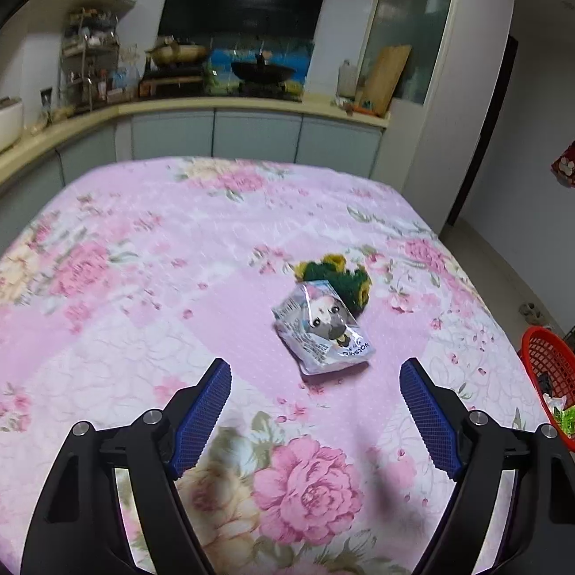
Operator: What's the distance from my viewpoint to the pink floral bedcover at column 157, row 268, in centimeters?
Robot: 23.2 cm.
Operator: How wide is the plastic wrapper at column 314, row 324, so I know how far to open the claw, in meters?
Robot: About 0.052 m.
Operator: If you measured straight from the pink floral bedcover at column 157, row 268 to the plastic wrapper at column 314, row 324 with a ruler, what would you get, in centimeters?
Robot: Looks like 16.4 cm.
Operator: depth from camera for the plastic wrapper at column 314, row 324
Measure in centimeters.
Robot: About 18.7 cm from the camera.
